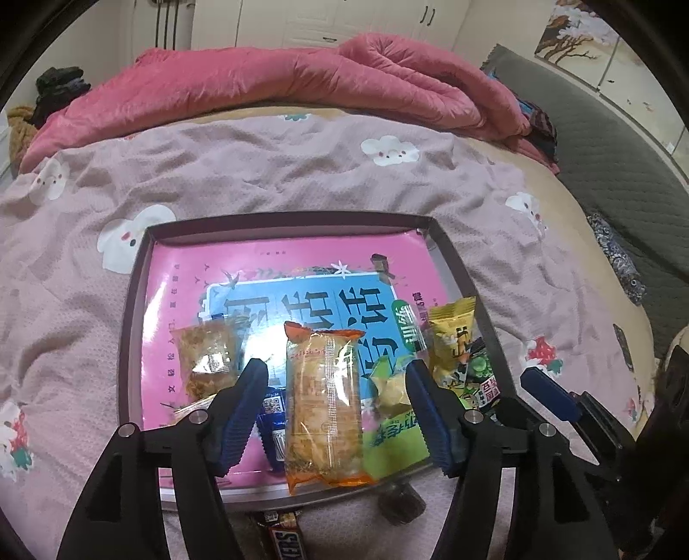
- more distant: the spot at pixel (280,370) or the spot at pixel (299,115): The spot at pixel (299,115).
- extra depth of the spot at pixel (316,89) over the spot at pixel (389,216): 205 mm.
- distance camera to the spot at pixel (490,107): 645 mm.
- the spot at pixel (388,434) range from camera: 151 mm.
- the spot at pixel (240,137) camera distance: 309 mm.
